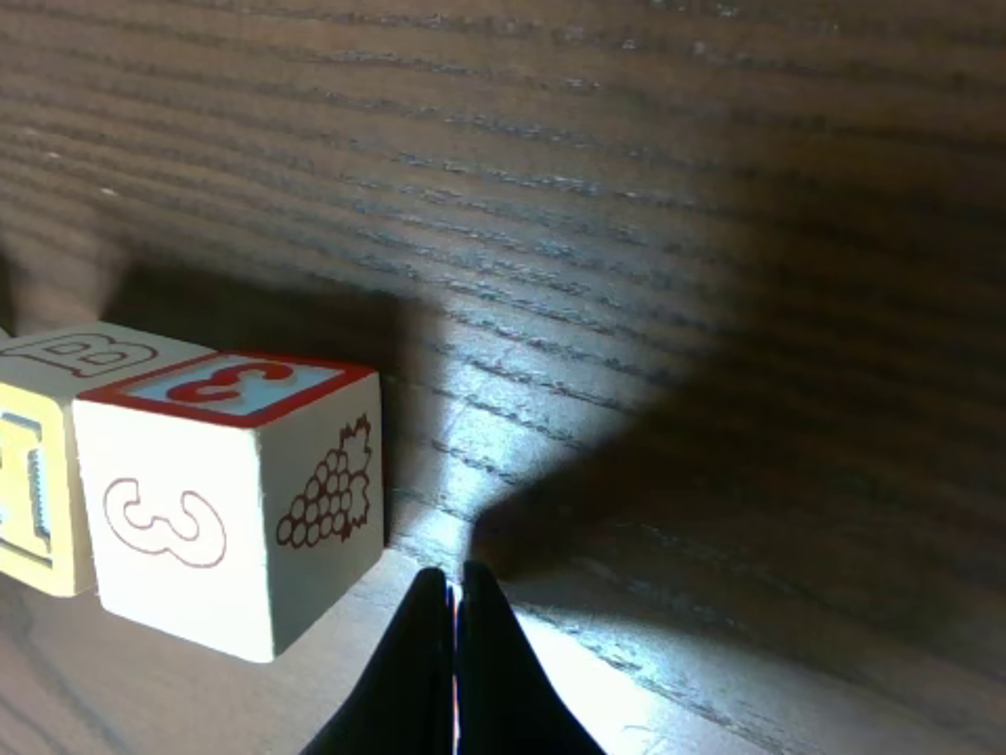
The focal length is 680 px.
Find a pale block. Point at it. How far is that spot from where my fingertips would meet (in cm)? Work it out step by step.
Where the fingertips would meet: pixel (440, 624), depth ≈ 9.5 cm
Pale block: pixel (231, 441), depth ≈ 7.6 cm
Ahead = object depth - fingertip depth = 7.6 - 9.5 = -1.9 cm
Right of the fingertips ≈ -2.3 cm
Down from the fingertips ≈ -2.7 cm
Distance = √(ahead² + right² + down²) = √((-1.9)² + (-2.3)² + (-2.7)²) = 4.0 cm
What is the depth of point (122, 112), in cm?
10.9
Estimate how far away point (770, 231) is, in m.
0.08
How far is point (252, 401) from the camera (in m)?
0.08
